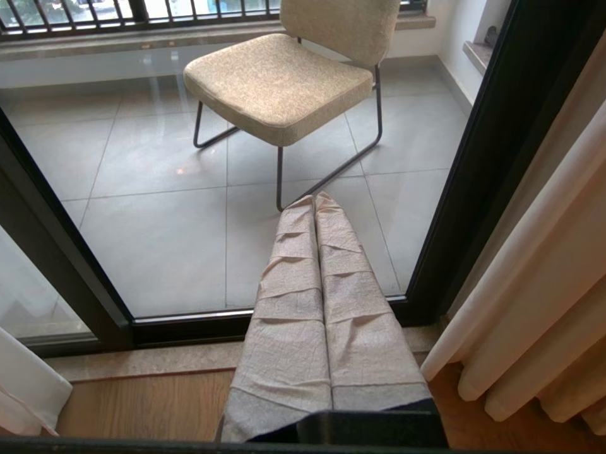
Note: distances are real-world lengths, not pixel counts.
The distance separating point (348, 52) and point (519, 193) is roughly 776mm.
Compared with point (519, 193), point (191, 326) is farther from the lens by 305mm.
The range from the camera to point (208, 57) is 1399mm.
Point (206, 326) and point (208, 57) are 899mm apart.
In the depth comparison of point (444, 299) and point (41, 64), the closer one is point (444, 299).
